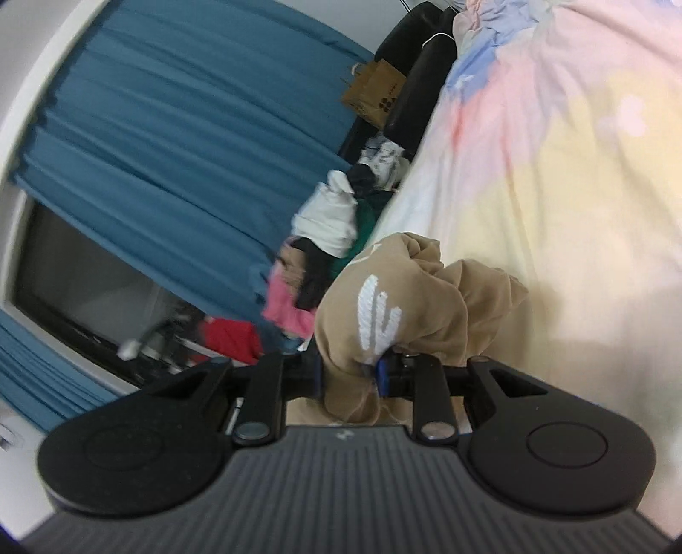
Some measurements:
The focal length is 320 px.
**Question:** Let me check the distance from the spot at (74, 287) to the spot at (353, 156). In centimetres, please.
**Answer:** 189.2cm

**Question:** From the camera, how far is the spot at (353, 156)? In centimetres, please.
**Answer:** 156.8cm

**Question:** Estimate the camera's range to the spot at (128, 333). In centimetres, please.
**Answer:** 160.5cm

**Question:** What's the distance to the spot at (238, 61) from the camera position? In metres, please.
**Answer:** 1.382m

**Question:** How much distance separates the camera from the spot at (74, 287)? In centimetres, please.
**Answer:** 145.5cm

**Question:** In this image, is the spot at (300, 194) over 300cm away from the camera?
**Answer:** no

